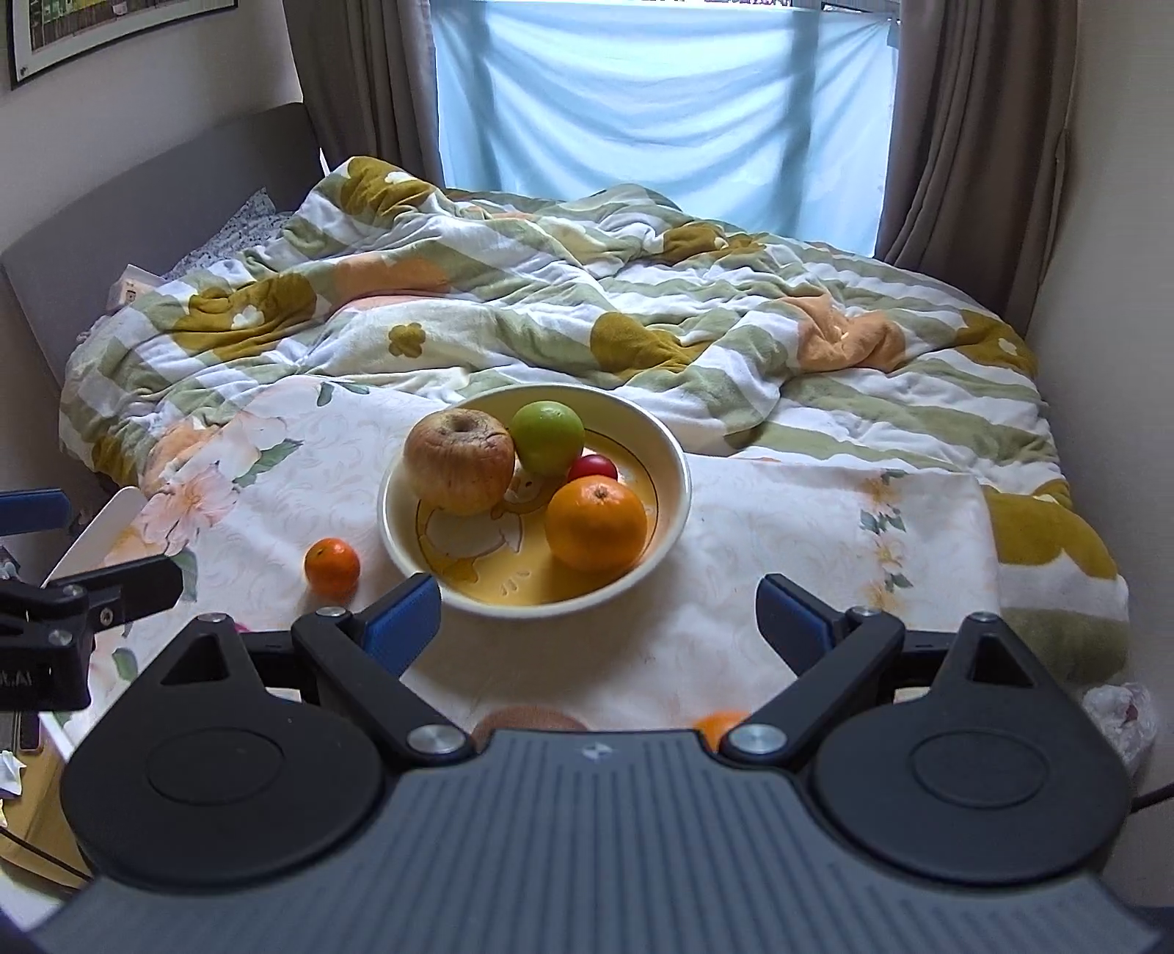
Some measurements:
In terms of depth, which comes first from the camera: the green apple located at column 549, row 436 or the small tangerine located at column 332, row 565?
The small tangerine, by the look of it.
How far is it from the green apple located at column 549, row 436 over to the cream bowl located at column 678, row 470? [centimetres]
8.3 centimetres
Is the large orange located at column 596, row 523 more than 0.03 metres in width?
yes
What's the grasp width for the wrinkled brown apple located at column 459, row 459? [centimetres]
Looks like 6.8 centimetres.
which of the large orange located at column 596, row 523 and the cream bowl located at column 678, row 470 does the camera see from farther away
Looks like the cream bowl.
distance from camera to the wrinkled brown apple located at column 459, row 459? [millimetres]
Estimated at 308 millimetres.
